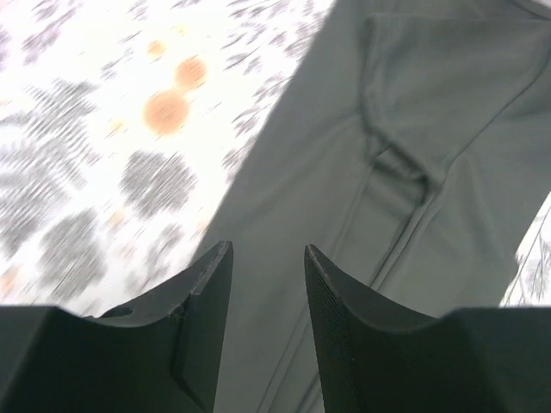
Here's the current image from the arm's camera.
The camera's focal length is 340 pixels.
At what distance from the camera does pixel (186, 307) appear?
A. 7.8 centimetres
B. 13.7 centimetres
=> A
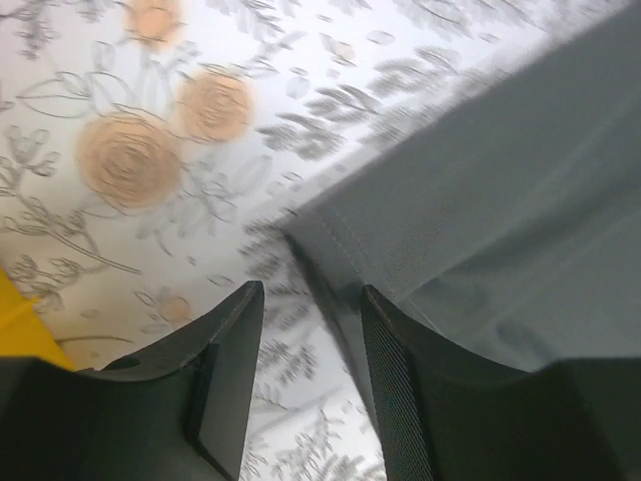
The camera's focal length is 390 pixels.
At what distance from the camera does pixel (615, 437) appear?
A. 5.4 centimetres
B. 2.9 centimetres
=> B
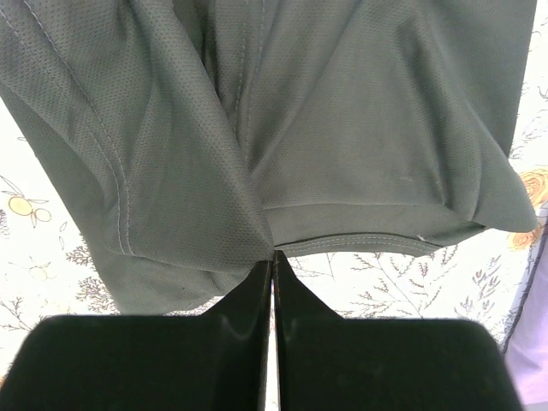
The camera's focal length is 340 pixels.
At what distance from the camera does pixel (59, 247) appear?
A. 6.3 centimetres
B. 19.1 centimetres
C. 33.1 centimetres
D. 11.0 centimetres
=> B
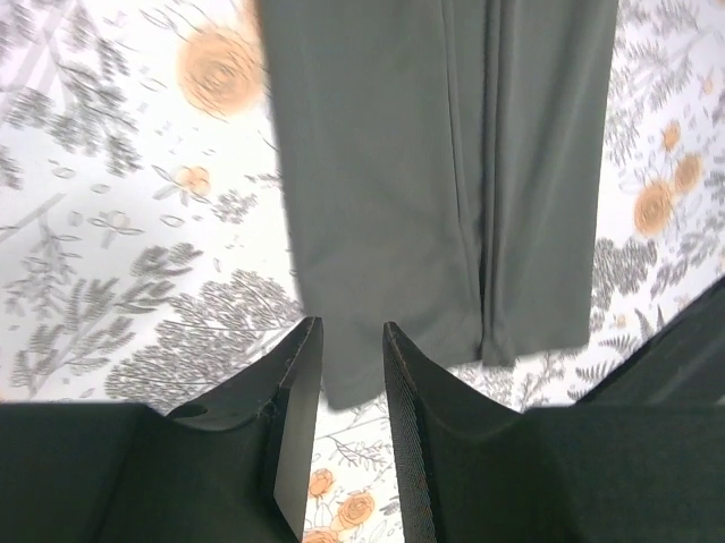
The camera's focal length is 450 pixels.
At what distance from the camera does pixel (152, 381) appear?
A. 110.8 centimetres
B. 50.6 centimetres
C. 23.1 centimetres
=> C
